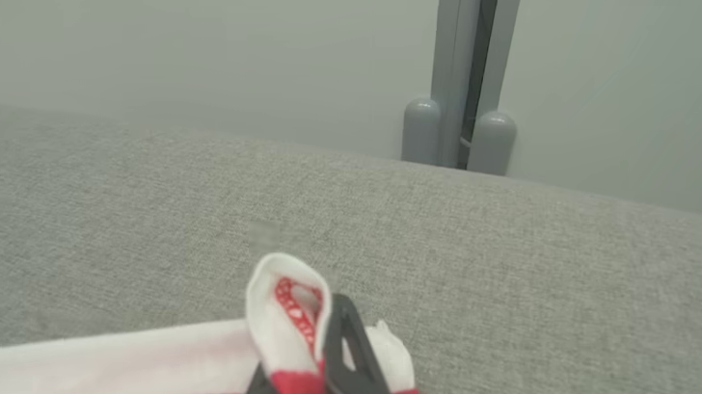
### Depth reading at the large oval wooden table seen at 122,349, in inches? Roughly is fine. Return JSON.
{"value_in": null}

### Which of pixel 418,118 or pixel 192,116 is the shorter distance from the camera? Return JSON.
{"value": "pixel 418,118"}

